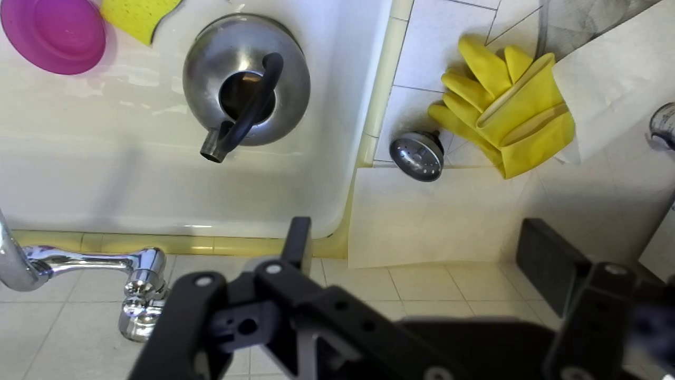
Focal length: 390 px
Query: depth of point column 21, row 179
Result: Close to 58.4 centimeters.
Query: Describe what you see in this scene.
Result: A white sink holds a metal kettle with a black handle, a pink round item and a yellow sponge, with a chrome faucet at its edge. On the tiled counter beside it are yellow rubber gloves, a round metal and black object, and white sheets that look like paper. Black gripper parts show along the bottom of the view.
Query: Quick one: point column 297, row 68 or point column 528, row 268, which is farther out from the camera?
Result: That would be point column 297, row 68.
Query: For this image, determine the depth of the kettle @ column 237, row 56.
Result: Roughly 52.4 centimeters.
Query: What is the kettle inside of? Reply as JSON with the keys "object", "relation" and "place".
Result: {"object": "kettle", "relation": "in", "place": "white sink"}
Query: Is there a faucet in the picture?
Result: Yes, a chrome one.
